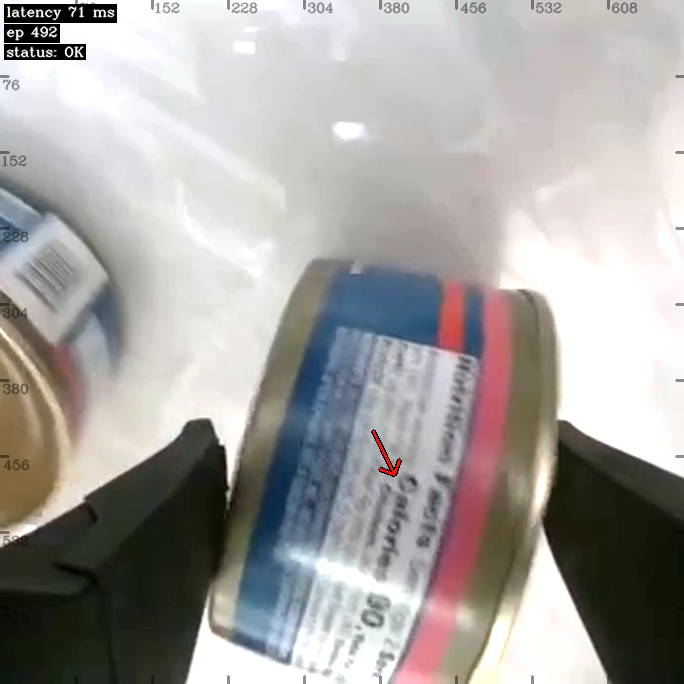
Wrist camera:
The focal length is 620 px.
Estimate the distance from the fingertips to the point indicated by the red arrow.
18 millimeters

